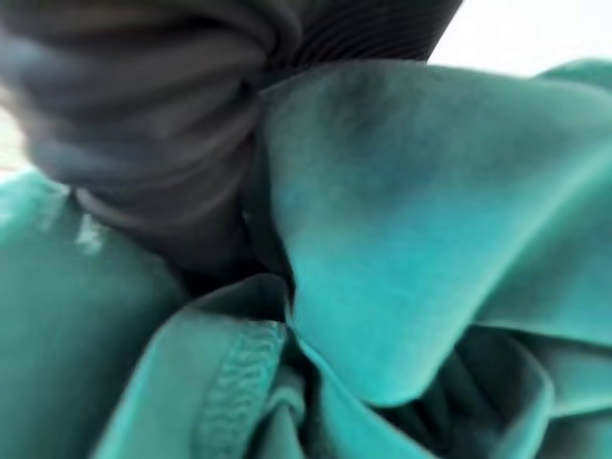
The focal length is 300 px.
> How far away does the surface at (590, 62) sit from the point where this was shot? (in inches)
It's 3in away.
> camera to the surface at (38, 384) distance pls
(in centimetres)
Roughly 5cm.
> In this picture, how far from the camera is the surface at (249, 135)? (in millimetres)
That's 63mm.
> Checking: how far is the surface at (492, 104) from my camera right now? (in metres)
Close to 0.05m.
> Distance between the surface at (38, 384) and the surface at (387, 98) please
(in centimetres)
It comes to 8cm.
